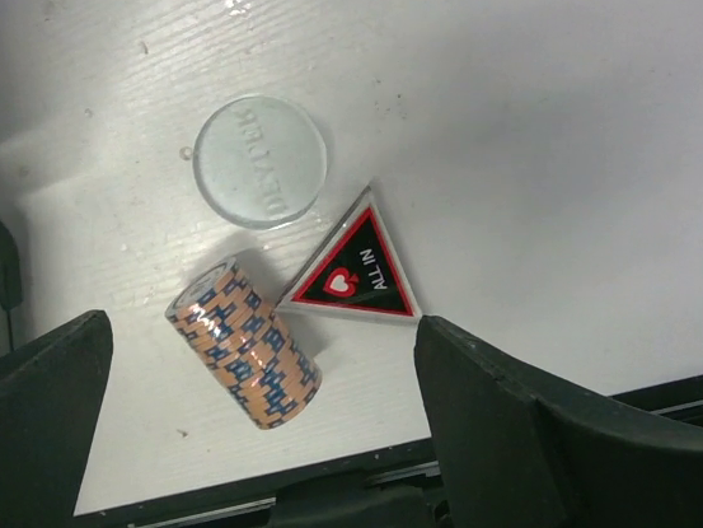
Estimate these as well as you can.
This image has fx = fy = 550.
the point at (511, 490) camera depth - 0.10 metres.
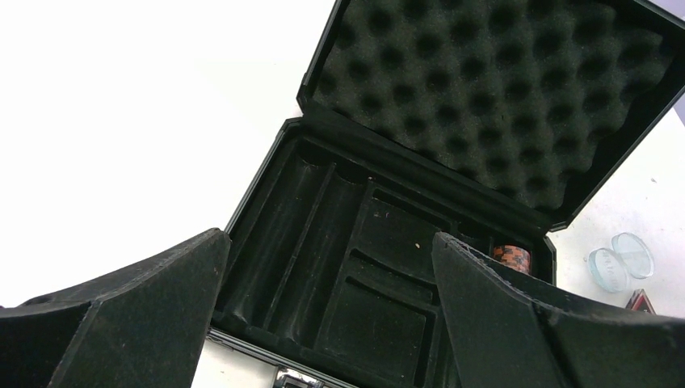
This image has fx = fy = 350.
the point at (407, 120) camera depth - 0.36 metres.
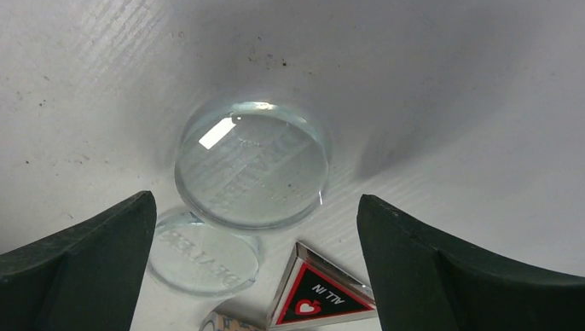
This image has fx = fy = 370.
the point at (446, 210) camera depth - 0.17 metres.
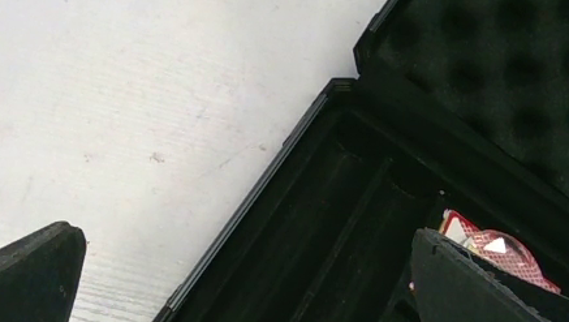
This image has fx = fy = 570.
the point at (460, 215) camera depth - 0.37 metres.
